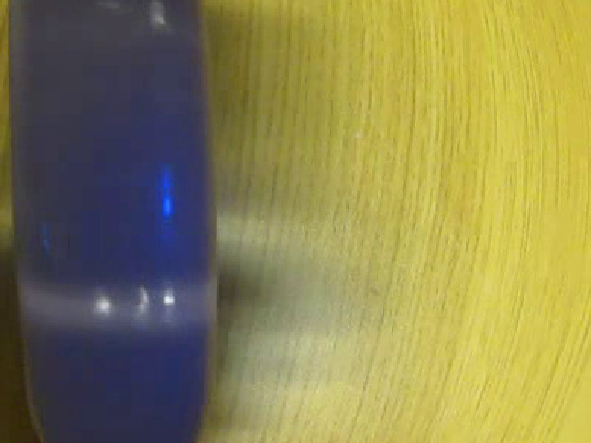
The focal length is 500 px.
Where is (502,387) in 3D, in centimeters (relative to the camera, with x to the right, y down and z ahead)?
(8.9, 6.9, 17.3)

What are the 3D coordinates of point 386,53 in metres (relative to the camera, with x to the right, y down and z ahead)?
(0.033, -0.059, 0.146)

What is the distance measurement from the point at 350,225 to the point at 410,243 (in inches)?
0.89

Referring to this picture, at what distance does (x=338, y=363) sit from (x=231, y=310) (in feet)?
0.134

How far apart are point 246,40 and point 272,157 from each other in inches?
1.53

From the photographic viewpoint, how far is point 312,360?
144mm

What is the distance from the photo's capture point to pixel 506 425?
0.178 m

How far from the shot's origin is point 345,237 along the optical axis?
14.5cm

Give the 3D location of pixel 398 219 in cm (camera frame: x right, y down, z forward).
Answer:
(3.3, -0.1, 15.0)

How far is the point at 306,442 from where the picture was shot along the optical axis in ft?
0.480

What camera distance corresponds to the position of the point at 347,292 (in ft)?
0.479

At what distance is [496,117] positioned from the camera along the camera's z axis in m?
0.162

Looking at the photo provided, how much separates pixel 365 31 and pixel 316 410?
13.5 centimetres

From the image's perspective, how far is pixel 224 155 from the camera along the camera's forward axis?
0.131m

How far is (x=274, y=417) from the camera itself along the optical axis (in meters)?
0.142

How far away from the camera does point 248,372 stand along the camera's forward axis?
138 millimetres

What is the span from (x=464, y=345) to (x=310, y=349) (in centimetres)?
6.1
